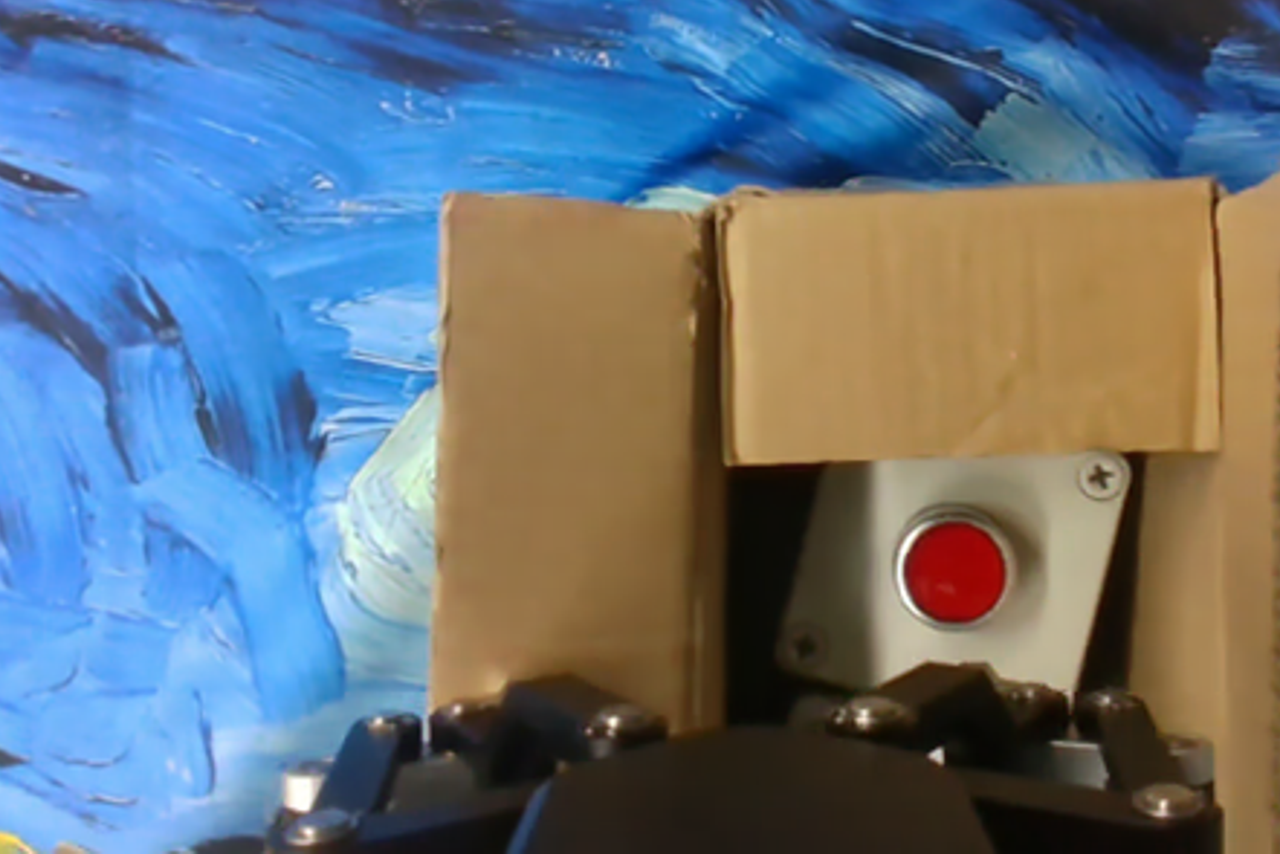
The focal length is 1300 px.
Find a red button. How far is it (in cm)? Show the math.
Position in the image: (951, 554)
Edges: (902, 573), (1006, 573)
Size in the image = 1006 - 902 = 104 px
Real size ≈ 2.5 cm
Distance = focal length * real size / size in the image = 1300 * 2.5 / 104 = 31.2 cm
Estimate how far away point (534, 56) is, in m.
0.408
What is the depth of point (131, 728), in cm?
39.4
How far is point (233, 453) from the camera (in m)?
0.402
